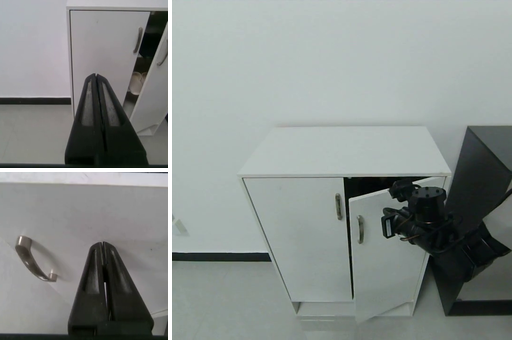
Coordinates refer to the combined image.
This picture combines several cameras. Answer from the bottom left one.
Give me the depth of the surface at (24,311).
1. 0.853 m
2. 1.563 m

1. 0.853 m

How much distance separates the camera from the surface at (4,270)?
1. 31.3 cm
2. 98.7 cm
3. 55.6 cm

2. 98.7 cm

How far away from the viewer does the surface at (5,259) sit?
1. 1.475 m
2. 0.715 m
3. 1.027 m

3. 1.027 m

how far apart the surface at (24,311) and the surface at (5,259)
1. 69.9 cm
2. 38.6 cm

2. 38.6 cm

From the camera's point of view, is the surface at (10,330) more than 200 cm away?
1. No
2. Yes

1. No

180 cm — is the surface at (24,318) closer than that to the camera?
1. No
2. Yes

2. Yes

